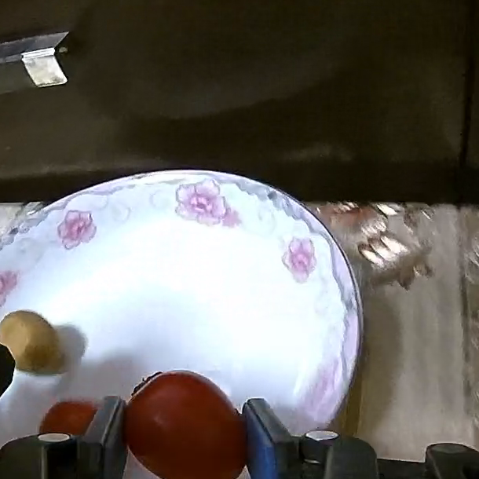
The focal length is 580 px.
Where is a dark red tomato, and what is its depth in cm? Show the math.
Pixel: (184, 431)
Opposite edges: (150, 470), (224, 395)
Size in pixels = √((224 − 150)² + (470 − 395)²) = 105 px
Real size ≈ 2.5 cm
Distance = focal length × real size / size in pixels = 580 × 2.5 / 105 = 13.8 cm
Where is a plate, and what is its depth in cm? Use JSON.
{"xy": [206, 272], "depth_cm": 25.2}
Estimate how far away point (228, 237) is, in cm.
25.3
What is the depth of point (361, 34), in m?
0.219
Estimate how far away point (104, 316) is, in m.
0.253
